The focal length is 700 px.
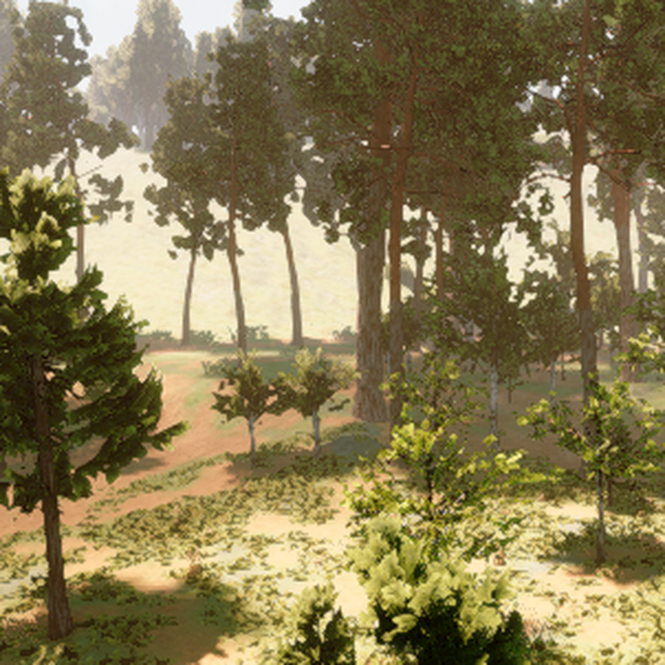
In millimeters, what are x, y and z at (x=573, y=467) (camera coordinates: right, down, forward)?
(11317, 6188, 31950)

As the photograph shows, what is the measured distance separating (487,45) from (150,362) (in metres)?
38.9

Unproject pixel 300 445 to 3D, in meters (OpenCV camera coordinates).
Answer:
(-1.38, 5.70, 37.23)

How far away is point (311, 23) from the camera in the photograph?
5230 cm

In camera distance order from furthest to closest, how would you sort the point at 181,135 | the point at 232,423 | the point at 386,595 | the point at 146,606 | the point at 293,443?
the point at 181,135
the point at 232,423
the point at 293,443
the point at 146,606
the point at 386,595

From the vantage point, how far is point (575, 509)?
26.1m

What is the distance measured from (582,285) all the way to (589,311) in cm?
121

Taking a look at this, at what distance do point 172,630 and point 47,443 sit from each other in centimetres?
554

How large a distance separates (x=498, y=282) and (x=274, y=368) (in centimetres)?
2439

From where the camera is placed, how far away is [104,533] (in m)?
28.4

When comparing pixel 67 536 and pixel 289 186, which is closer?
pixel 67 536

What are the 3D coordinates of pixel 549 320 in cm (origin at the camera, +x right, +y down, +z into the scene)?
(1286, -81, 4002)

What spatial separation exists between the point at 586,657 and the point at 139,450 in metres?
11.2

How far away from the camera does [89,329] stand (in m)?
18.6

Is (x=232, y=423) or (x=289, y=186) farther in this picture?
(x=289, y=186)

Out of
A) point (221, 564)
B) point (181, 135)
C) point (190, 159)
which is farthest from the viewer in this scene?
point (181, 135)

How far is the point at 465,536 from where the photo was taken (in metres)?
24.1

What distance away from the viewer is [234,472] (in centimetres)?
3378

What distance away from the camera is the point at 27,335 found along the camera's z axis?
17185 mm

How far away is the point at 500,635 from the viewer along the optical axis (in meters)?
5.57

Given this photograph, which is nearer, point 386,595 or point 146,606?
point 386,595

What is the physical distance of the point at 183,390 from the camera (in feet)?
164

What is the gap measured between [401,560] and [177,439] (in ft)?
136
